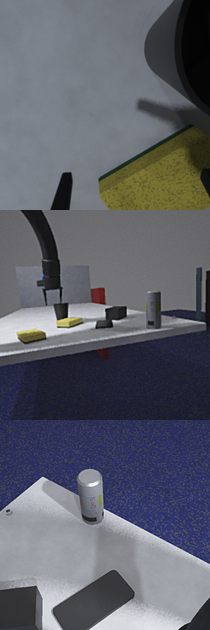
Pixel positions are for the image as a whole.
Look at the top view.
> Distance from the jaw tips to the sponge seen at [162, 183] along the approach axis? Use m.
0.053 m
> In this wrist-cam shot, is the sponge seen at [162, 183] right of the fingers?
Yes
